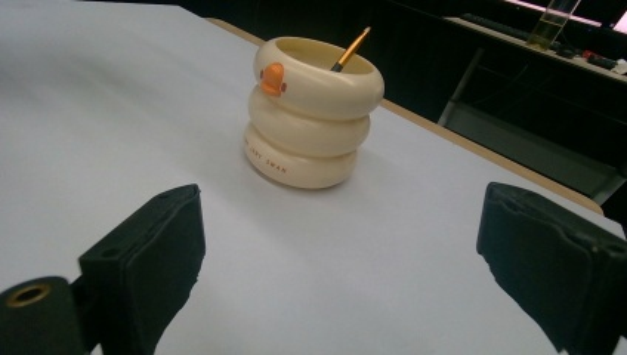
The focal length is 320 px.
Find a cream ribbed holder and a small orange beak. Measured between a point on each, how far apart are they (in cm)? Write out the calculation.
Cream ribbed holder: at (312, 102), depth ≈ 21.8 cm
Small orange beak: at (272, 85), depth ≈ 21.7 cm
Difference across the image ≈ 3.0 cm
Depth difference = 21.8 − 21.7 = 0.1 cm
Straight-line distance = √(difference across the image² + depth difference²) = √(3.0² + 0.1²) = 3.0 cm
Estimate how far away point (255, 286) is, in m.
0.186
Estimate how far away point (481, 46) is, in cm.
112.5
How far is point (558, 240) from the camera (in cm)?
6.5
